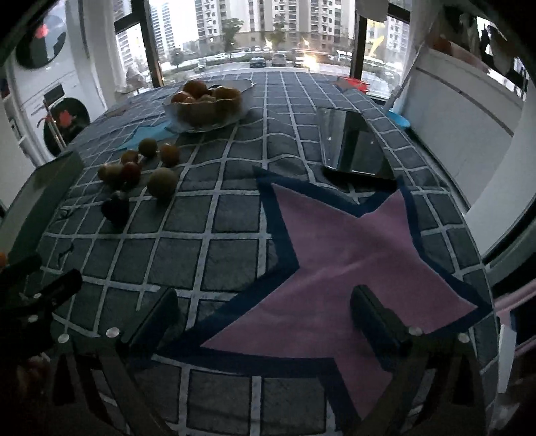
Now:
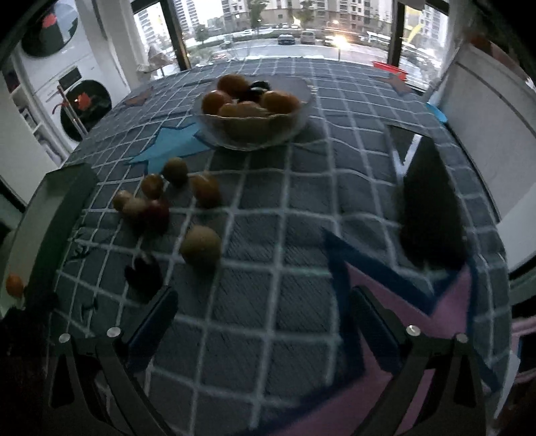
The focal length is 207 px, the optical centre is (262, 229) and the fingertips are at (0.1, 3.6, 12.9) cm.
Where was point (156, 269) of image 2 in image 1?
[127, 205]
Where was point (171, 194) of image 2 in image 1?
[143, 163]
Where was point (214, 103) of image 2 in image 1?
[180, 99]
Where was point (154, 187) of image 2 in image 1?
[131, 158]
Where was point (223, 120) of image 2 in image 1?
[184, 107]
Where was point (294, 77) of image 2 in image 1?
[242, 79]
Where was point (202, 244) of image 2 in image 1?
[161, 176]
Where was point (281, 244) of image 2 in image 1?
[220, 177]
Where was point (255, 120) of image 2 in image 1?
[206, 104]
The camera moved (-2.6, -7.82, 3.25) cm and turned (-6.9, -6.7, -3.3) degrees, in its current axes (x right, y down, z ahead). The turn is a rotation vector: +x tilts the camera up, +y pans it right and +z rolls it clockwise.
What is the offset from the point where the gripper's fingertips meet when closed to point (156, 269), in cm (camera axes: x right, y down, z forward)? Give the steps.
Same point in image 1: (127, 205)
Lens distortion: too large to triangulate
Depth by eye ≈ 13.1 cm
Right of the camera ≈ -7.5 cm
Down from the camera ≈ 2.8 cm
Offset = (right, down, depth) - fingertips = (-7.5, 2.8, 13.1) - (0.1, 3.6, 12.9) = (-7.6, -0.8, 0.2) cm
Is that point where the fingertips would close? no
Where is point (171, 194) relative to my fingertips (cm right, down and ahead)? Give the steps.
Same point in image 1: (143, 163)
Lens distortion: too large to triangulate
Depth by eye ≈ 17.9 cm
Right of the camera ≈ -8.6 cm
Down from the camera ≈ -3.3 cm
Offset = (right, down, depth) - fingertips = (-8.6, -3.3, 17.9) - (0.1, 3.6, 12.9) = (-8.7, -6.9, 5.0) cm
Is that point where the fingertips would close? no
